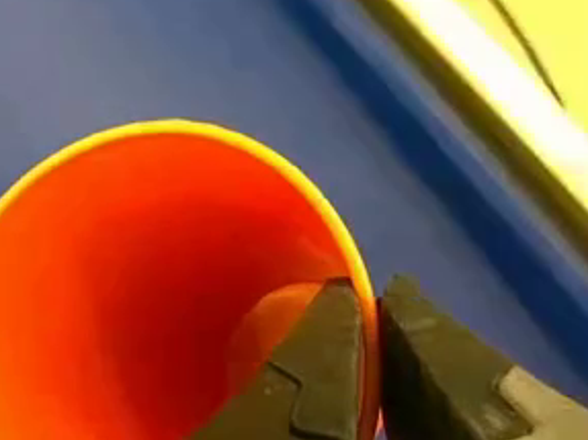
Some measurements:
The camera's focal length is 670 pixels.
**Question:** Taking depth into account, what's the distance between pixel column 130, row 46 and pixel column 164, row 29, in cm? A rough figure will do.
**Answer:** 2 cm

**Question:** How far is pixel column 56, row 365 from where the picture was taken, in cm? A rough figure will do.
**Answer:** 13 cm

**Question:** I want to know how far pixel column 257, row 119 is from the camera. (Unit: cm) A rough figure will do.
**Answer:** 29 cm

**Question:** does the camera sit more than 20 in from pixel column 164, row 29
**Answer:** nope

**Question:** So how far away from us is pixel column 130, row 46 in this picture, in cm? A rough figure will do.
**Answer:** 32 cm

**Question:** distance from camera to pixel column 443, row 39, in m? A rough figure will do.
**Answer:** 0.26 m

